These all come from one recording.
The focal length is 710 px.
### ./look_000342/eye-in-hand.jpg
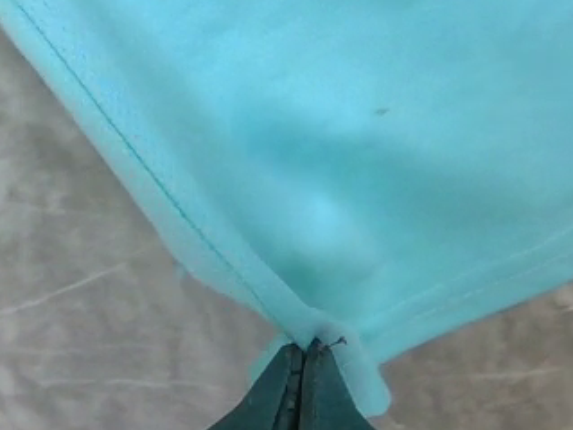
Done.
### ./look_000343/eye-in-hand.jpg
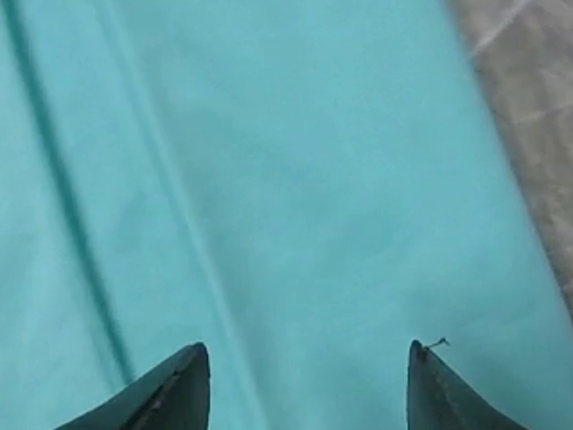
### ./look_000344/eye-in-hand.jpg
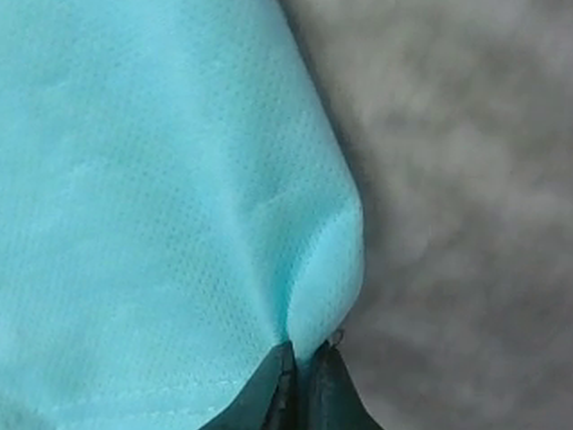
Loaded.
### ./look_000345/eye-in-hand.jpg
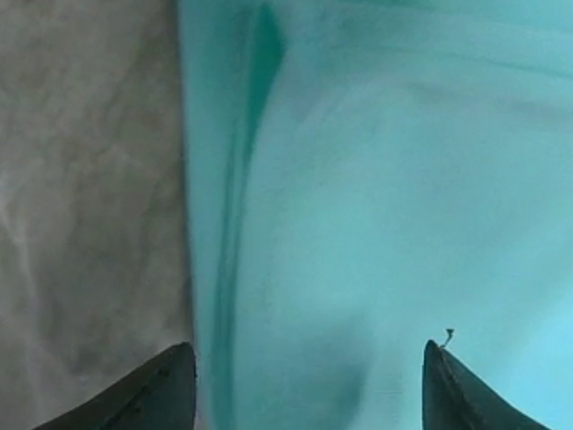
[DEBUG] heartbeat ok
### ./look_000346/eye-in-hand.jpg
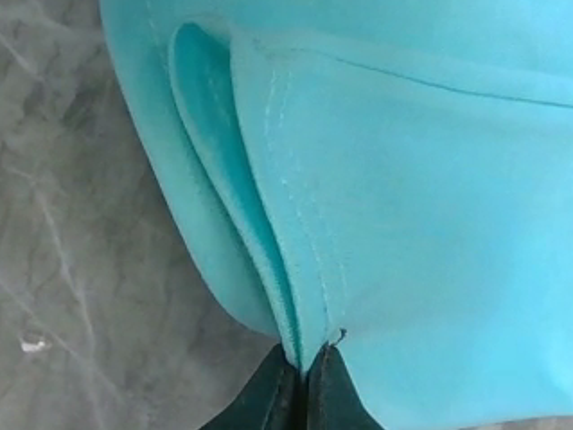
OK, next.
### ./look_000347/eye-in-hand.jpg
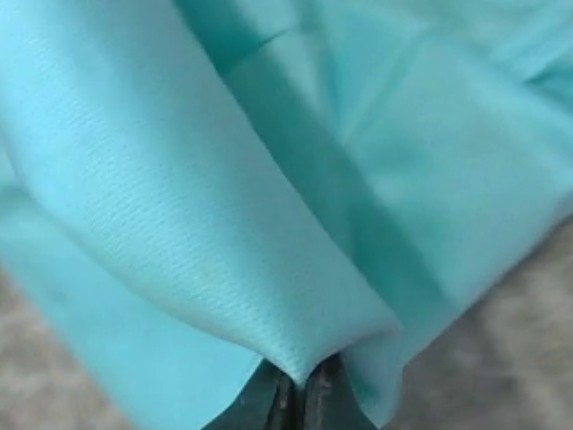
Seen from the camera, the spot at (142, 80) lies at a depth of 14.9 centimetres.
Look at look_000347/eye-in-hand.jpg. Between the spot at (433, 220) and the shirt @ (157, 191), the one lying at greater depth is the spot at (433, 220).
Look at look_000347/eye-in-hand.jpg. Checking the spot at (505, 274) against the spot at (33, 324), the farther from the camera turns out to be the spot at (33, 324).
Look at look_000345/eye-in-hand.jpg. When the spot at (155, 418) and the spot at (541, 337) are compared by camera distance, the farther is the spot at (541, 337).
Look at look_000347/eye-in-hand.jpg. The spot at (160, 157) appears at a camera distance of 14.2 centimetres.
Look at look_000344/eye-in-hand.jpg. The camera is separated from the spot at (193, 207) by 14.5 centimetres.
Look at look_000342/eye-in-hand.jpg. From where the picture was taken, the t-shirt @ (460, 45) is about 17.3 centimetres away.
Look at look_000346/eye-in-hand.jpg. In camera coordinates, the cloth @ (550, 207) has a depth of 21.7 centimetres.
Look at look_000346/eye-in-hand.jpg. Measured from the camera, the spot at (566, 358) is 22.2 centimetres away.
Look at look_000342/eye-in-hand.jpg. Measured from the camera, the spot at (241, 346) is 19.8 centimetres away.
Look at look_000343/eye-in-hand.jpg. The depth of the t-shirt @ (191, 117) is 23.1 centimetres.
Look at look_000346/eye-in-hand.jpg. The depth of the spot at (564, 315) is 22.2 centimetres.
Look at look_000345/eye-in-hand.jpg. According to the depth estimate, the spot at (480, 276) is 17.5 centimetres from the camera.
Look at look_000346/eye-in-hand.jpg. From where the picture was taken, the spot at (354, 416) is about 9.9 centimetres away.
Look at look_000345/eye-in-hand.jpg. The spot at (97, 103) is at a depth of 14.7 centimetres.
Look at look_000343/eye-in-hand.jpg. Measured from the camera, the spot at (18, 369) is 25.7 centimetres away.
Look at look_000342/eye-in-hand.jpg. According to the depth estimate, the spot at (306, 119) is 17.3 centimetres from the camera.
